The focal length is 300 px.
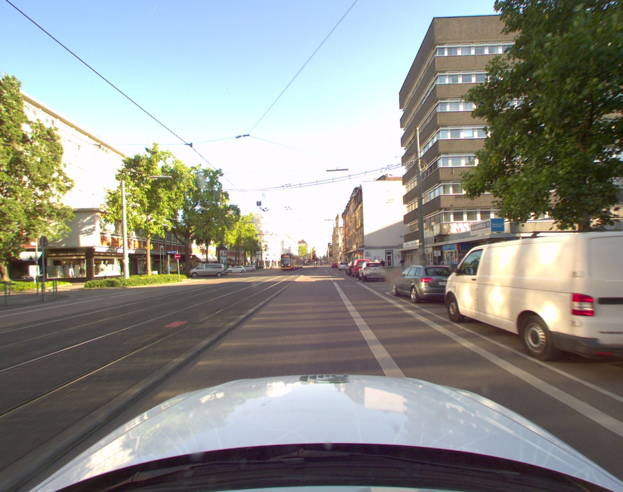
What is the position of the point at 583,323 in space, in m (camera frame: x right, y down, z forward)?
(3.56, 1.00, 3.79)

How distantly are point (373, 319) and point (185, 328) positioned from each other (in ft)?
15.3

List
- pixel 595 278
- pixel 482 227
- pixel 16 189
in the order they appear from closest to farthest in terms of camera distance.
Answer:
pixel 595 278
pixel 482 227
pixel 16 189

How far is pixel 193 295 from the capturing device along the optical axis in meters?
14.7

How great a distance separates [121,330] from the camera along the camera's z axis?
6873 mm

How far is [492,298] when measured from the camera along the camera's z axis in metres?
5.60

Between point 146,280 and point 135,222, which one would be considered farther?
point 135,222

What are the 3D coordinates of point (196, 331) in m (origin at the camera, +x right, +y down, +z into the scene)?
(-2.49, 1.83, 6.49)

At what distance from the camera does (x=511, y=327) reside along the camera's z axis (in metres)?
5.10

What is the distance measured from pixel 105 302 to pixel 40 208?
2560 cm

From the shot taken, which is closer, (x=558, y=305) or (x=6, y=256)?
(x=558, y=305)

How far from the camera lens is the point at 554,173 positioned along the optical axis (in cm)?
917

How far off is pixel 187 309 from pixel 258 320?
123 inches

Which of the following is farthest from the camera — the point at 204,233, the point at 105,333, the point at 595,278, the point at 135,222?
the point at 204,233

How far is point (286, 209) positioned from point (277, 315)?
577 inches

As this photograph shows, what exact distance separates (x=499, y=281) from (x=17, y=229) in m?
38.1

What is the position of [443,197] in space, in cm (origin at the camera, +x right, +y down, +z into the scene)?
(1426, -518, 3241)

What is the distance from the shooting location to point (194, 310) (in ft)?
31.7

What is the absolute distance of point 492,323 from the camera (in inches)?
223

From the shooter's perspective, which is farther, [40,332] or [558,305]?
[40,332]

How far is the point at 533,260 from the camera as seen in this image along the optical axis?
185 inches

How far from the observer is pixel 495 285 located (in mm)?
5577

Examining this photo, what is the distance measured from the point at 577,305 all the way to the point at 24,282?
40.6m
